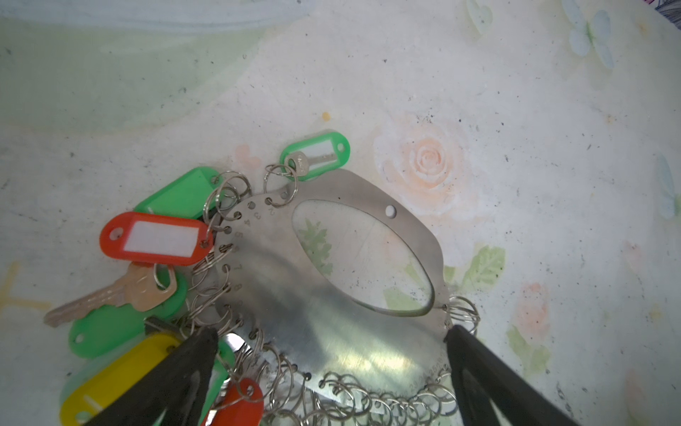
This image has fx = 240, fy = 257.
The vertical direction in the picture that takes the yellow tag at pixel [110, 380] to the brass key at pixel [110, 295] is up.
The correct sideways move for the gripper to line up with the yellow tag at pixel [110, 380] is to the left.
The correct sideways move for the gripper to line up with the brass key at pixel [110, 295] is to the left.
